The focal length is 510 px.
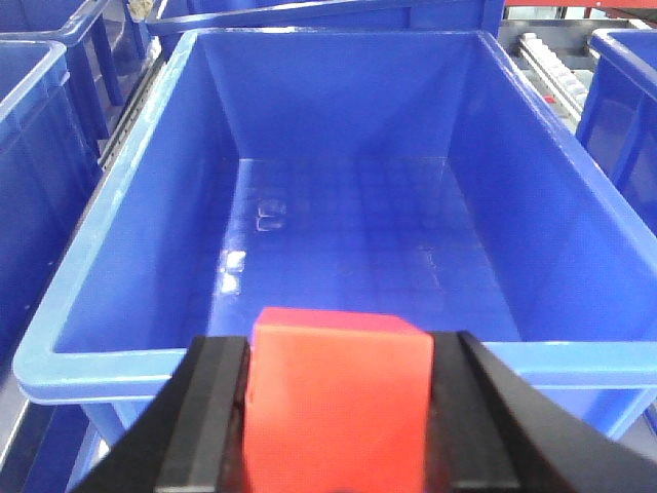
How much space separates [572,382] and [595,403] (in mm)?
52

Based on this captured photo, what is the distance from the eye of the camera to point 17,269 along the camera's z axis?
45.6 centimetres

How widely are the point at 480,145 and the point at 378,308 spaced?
0.23m

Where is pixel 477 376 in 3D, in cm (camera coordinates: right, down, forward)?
(2.7, 2.7, 9.2)

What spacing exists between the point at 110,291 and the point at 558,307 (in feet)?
1.05

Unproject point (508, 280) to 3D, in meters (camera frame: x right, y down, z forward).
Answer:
(0.170, 0.049, 0.479)

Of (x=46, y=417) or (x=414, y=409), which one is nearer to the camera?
(x=414, y=409)

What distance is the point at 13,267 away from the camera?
0.45 metres

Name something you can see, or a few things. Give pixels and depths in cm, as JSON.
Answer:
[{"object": "red cube", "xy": [339, 394], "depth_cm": 9.2}, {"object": "empty blue crate", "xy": [349, 236], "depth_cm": 55.9}]

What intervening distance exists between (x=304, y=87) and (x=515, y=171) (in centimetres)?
28.1

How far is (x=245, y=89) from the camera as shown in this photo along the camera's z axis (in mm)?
626

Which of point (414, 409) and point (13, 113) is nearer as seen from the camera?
point (414, 409)

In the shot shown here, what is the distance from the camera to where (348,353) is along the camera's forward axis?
3.61 inches

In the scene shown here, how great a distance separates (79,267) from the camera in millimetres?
293

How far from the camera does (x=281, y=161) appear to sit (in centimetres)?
68.1

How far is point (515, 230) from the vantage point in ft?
1.55

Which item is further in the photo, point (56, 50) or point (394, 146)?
point (394, 146)

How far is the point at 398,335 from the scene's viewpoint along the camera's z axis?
3.68 inches
